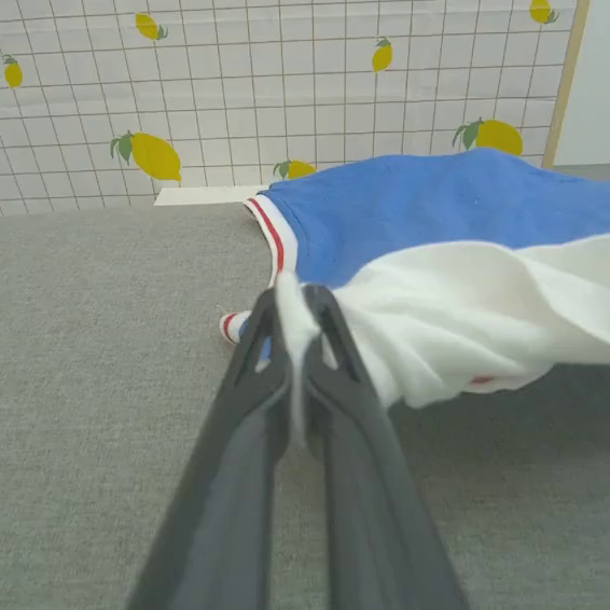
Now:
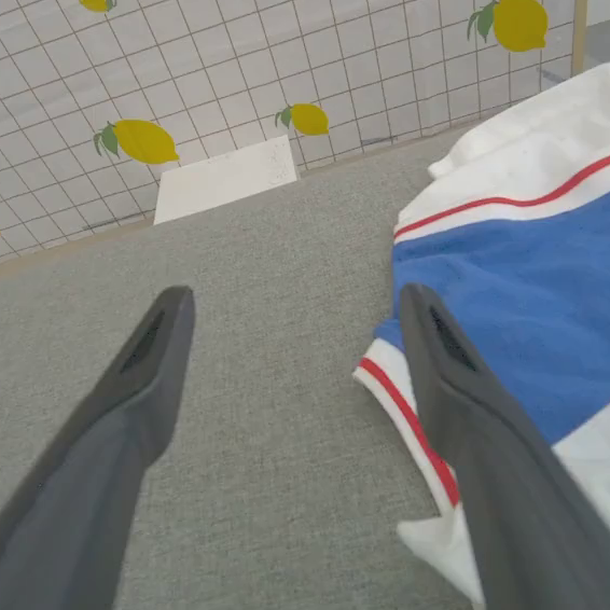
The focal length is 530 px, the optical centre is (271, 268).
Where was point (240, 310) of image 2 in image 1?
[202, 265]
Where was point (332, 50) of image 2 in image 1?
[337, 124]
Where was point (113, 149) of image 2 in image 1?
[125, 155]
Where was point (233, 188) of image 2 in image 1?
hidden
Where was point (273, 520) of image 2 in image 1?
[185, 386]
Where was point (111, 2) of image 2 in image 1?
[162, 34]
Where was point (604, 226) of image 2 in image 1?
hidden
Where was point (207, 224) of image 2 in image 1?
[193, 209]
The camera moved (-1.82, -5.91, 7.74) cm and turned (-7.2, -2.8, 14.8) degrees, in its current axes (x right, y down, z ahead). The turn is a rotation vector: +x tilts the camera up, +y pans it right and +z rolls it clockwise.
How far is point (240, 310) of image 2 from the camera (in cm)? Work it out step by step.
In image 1: (202, 265)
Lens distortion: small
Corrected for the turn = (202, 265) rotated by (7.2, 2.8, -14.8) degrees = (221, 213)
Disparity in y = 213 − 310 = -97 px
Pixels from centre = 213 − 268 = -55 px
Depth = (focal length × move down − pixels from centre × move ahead) ÷ disparity = (530 × (-5.91) − (-55) × 7.74) ÷ (-97) = (-3132.3 − (-425.7)) ÷ (-97) = -2706.6 ÷ (-97) = 27.9 cm
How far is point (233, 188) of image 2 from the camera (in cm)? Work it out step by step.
In image 1: hidden, so can't triangulate
Depth ≈ 81.1 cm
